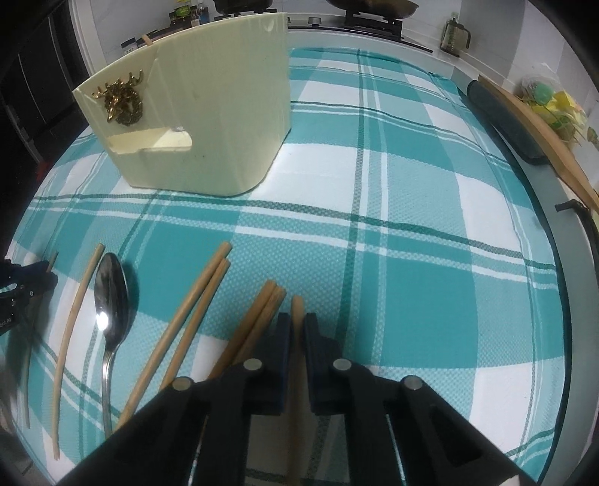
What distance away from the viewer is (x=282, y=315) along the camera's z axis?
0.377 ft

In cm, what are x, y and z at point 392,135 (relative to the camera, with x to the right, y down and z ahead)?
(10.2, -12.9, 20.0)

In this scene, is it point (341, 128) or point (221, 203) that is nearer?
point (221, 203)

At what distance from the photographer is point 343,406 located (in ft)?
0.22

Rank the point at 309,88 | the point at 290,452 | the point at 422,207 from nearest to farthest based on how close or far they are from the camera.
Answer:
the point at 290,452
the point at 422,207
the point at 309,88

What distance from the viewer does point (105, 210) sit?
6.67 inches

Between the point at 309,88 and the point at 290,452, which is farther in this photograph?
the point at 309,88

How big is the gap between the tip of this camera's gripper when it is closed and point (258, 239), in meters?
0.06

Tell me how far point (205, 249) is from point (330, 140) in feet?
0.48

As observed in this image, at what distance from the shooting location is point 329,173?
6.81 inches

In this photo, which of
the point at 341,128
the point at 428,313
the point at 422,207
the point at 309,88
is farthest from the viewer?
the point at 309,88

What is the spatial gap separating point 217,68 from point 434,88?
1.502 feet

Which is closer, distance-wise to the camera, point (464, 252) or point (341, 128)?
point (464, 252)

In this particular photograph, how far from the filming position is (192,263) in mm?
142

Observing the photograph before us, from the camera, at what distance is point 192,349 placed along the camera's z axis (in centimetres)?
11.7

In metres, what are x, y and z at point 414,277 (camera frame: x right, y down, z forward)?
(0.077, 0.012, 0.134)

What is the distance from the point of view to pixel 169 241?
150 mm

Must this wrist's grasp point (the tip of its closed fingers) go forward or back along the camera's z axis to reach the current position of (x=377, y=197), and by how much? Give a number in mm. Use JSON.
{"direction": "forward", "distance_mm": 33}

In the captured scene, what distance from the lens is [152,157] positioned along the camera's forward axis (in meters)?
0.14

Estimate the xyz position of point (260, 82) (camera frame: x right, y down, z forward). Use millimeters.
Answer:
(-22, -110, 110)

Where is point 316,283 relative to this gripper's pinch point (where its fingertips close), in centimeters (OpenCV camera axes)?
(1.1, -2.2, 0.5)

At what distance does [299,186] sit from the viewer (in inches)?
6.59

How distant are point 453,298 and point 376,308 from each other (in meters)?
0.06

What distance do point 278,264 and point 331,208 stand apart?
0.06 m

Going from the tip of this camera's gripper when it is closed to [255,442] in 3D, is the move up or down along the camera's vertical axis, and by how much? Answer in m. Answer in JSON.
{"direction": "down", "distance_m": 0.064}

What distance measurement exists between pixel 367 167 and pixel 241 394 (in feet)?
0.60

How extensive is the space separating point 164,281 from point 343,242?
0.12 m
